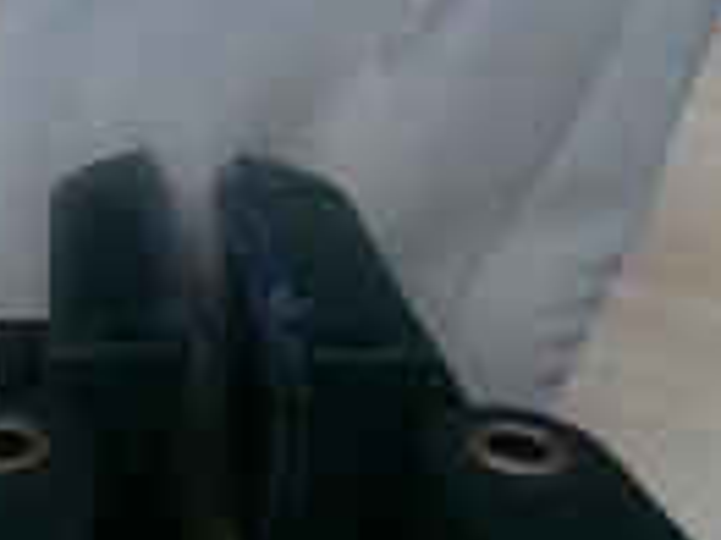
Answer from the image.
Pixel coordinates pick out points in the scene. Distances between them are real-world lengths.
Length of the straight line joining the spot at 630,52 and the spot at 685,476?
0.121 metres
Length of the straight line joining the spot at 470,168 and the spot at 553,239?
0.013 metres
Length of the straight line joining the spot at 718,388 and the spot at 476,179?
0.136 metres
